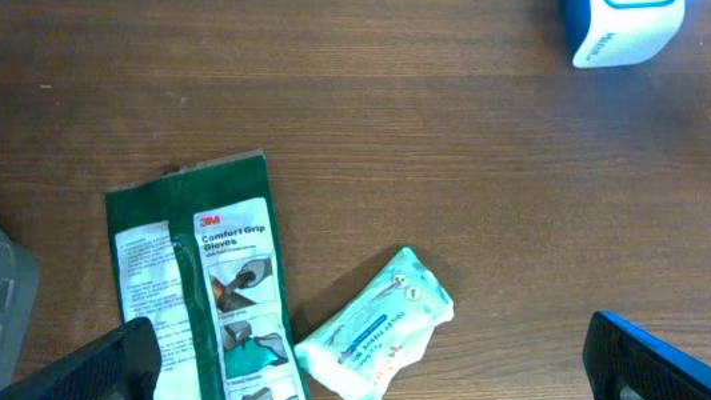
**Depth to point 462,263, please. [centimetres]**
That's 37.3 cm.

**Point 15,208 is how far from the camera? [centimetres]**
The depth is 37.7 cm.

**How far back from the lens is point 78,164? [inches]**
I'd say 15.2 in.

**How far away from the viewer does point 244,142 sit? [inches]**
Around 15.5 in.

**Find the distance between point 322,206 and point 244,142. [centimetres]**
Roughly 9.2 cm in a straight line.

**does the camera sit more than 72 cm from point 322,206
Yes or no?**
no

